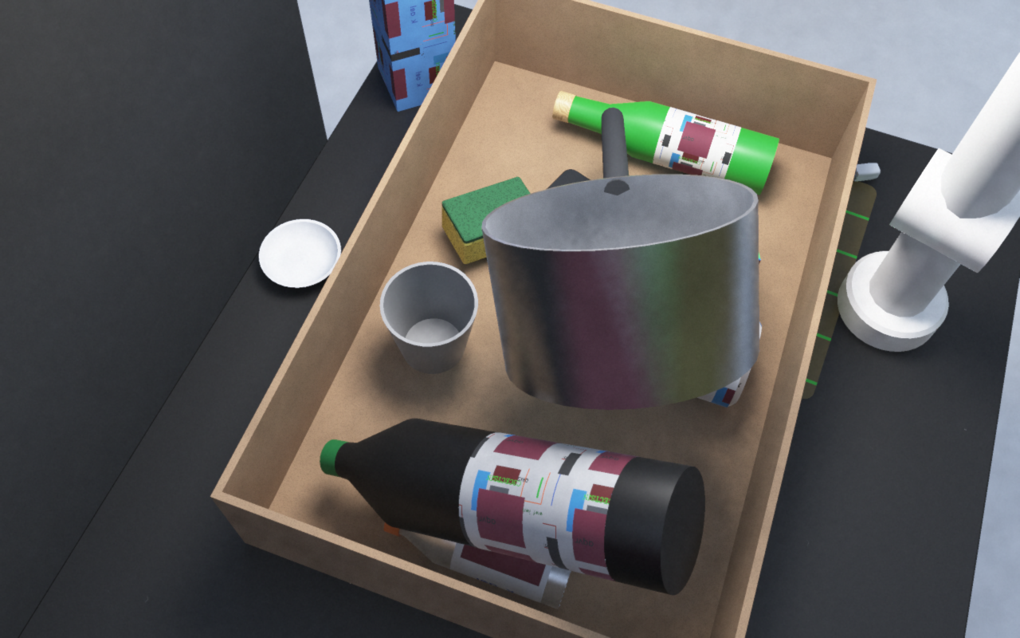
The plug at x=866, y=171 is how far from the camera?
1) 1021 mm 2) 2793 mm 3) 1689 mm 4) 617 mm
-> 1) 1021 mm
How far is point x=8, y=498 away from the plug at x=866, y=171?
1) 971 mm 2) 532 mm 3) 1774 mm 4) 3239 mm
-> 1) 971 mm
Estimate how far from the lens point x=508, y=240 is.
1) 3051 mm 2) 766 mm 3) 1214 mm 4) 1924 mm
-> 2) 766 mm
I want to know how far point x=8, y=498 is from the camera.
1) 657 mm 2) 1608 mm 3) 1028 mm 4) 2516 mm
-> 3) 1028 mm
